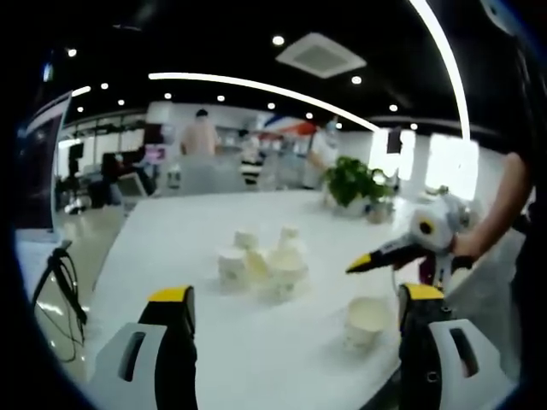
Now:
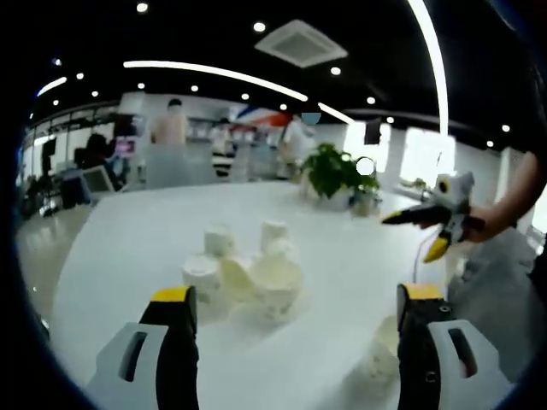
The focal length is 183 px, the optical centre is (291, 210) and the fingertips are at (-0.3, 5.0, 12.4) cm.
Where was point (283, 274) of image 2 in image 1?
[292, 263]
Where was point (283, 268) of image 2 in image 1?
[293, 259]
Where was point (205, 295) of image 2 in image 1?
[233, 274]
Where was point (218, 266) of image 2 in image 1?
[244, 254]
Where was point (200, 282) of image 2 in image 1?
[230, 264]
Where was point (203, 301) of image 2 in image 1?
[231, 277]
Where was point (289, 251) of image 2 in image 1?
[300, 247]
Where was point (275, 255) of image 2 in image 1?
[289, 250]
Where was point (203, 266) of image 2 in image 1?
[233, 253]
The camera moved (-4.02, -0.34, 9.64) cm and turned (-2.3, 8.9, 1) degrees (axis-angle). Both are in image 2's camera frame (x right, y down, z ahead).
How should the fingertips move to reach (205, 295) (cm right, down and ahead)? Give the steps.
Same point in image 1: (233, 274)
Lens distortion: too large to triangulate
Depth ≈ 19.7 cm
Right of the camera ≈ -11.1 cm
Down from the camera ≈ 11.0 cm
Offset = (right, down, depth) - fingertips = (-11.1, 11.0, 19.7) - (-0.3, 5.0, 12.4) = (-10.8, 6.0, 7.3) cm
Would closing now pinch that exact spot? no
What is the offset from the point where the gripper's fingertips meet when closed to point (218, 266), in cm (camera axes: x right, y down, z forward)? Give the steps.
Same point in image 1: (244, 254)
Lens distortion: too large to triangulate
Depth ≈ 21.9 cm
Right of the camera ≈ -9.7 cm
Down from the camera ≈ 7.3 cm
Offset = (right, down, depth) - fingertips = (-9.7, 7.3, 21.9) - (-0.3, 5.0, 12.4) = (-9.4, 2.3, 9.5) cm
Would closing now pinch that exact spot? no
